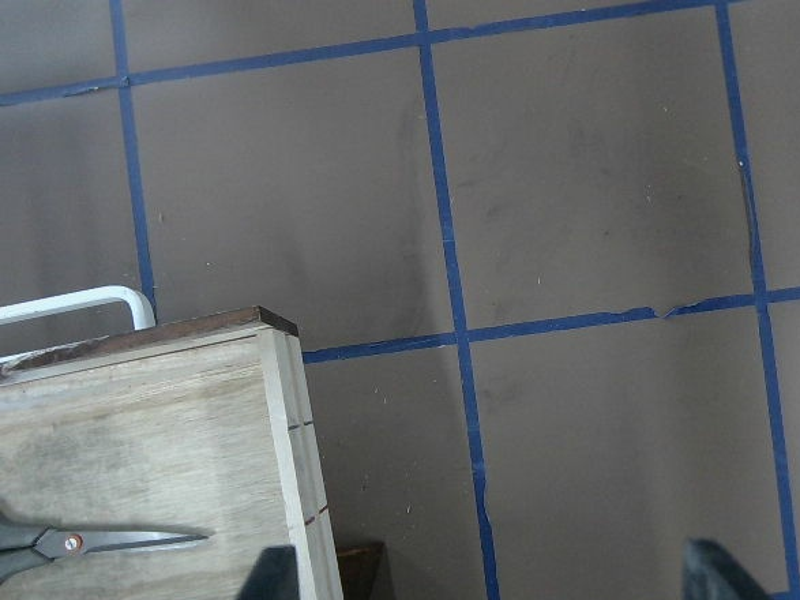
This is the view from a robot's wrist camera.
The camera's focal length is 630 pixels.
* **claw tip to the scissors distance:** 348 millimeters
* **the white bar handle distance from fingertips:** 437 millimeters
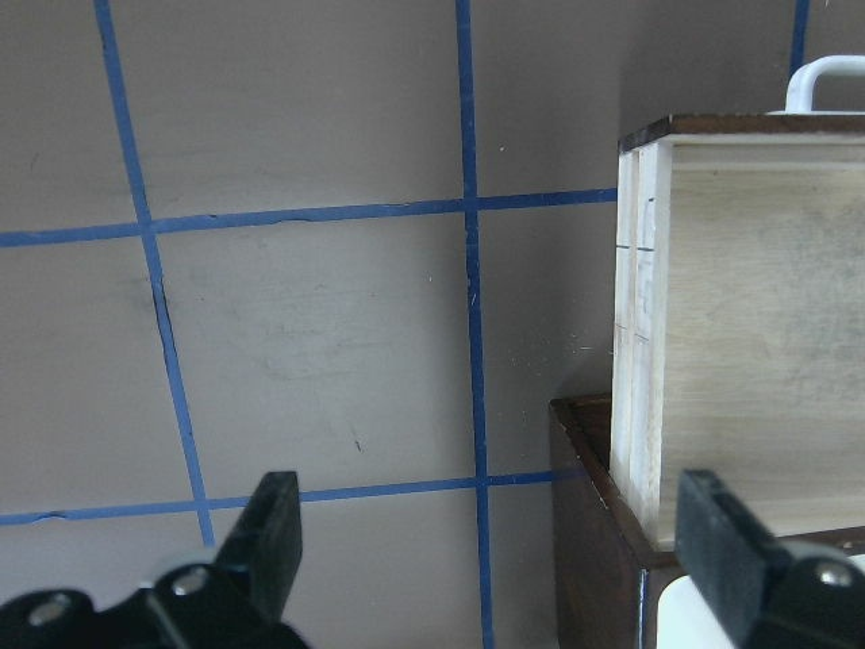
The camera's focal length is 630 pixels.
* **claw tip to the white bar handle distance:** 308 millimeters
